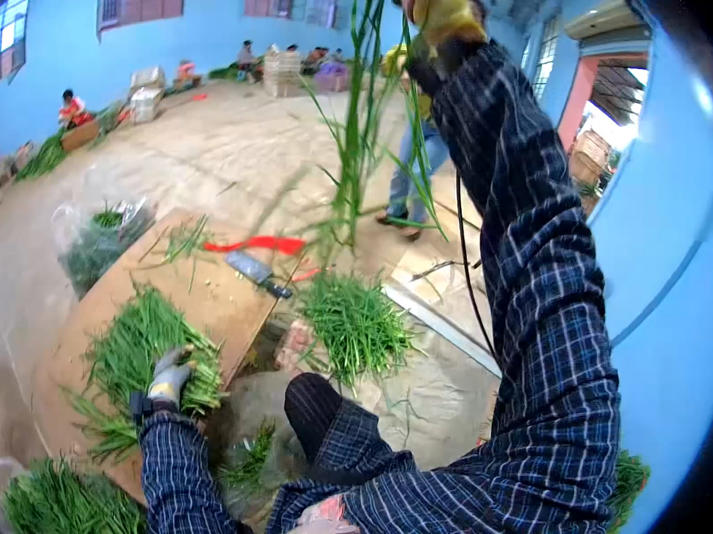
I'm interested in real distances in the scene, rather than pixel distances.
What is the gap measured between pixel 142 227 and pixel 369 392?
123.3cm

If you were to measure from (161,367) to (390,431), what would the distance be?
2.634ft

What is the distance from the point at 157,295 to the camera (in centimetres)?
61.8

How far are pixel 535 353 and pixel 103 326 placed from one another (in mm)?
925

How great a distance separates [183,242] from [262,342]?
505 millimetres

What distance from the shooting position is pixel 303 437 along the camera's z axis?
0.460 meters

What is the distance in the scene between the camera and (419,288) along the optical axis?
1.406 meters

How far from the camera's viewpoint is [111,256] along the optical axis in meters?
0.767

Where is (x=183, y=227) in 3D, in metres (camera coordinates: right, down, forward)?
(-0.635, -0.151, 0.860)

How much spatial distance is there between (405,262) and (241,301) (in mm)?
984

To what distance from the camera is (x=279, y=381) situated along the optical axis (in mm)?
790

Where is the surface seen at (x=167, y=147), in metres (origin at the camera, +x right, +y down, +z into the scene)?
(-1.979, -1.313, 2.202)

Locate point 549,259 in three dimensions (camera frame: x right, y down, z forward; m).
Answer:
(0.146, -0.006, 0.167)

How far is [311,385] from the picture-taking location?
1.655 ft

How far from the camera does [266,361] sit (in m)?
0.976

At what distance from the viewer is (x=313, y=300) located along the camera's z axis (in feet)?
3.890

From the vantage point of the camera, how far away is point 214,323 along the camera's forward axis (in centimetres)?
64.3
